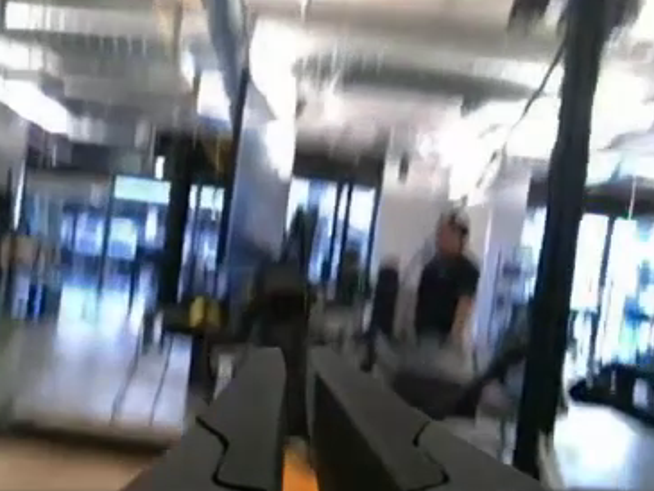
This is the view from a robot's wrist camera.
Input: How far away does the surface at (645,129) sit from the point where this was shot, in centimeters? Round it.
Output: 422 centimeters
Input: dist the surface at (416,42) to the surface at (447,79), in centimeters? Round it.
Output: 38 centimeters
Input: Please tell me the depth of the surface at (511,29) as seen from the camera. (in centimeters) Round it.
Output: 397 centimeters
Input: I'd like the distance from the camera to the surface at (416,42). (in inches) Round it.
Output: 160 inches
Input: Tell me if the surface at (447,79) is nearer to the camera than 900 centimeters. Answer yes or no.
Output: yes
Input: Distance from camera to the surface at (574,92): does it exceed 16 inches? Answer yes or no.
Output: yes
